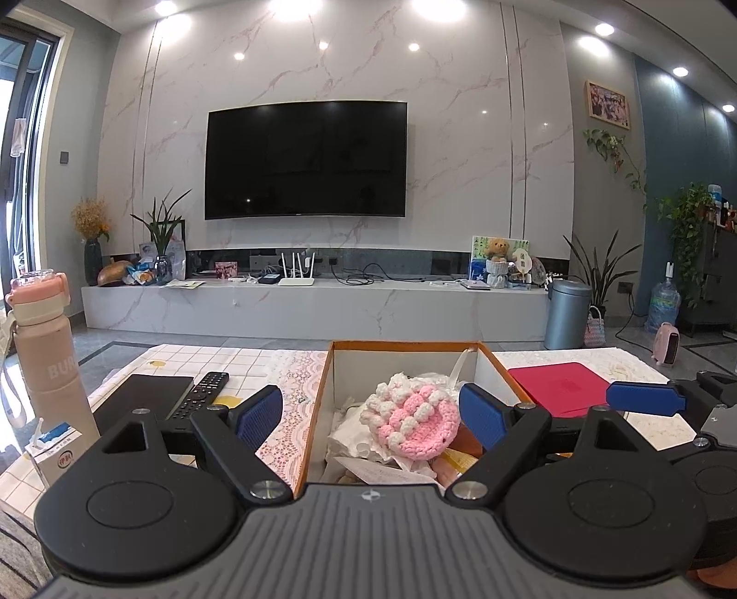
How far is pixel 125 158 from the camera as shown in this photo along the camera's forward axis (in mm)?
1769

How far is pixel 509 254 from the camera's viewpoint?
1.896 metres

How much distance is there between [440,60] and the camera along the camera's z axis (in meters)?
1.646

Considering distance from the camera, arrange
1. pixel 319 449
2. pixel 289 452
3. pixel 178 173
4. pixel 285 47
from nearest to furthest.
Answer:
1. pixel 319 449
2. pixel 289 452
3. pixel 285 47
4. pixel 178 173

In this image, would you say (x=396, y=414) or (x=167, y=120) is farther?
(x=167, y=120)

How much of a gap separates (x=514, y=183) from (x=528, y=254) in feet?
1.458

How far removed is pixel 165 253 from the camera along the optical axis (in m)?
1.867

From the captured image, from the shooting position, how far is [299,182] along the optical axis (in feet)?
5.775

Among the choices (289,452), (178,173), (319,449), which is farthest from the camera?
(178,173)

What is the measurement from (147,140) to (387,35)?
168.9cm

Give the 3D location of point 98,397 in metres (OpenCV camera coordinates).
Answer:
(-0.445, 0.144, 0.422)

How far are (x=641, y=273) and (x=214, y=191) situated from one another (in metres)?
2.970

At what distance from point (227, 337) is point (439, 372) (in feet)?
5.402

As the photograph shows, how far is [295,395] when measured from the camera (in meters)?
0.518

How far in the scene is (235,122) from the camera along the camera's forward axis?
5.433 ft

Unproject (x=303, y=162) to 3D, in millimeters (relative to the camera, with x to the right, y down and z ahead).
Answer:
(-358, -799, 1730)

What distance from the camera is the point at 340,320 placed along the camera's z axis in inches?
71.14

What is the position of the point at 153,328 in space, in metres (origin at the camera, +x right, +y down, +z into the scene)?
(-1.328, 0.115, 1.824)

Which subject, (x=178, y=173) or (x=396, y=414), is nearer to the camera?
(x=396, y=414)

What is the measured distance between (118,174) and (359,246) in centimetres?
180.4

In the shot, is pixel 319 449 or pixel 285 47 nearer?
pixel 319 449

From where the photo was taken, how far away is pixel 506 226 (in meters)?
1.917

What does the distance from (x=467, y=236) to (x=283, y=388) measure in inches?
65.54
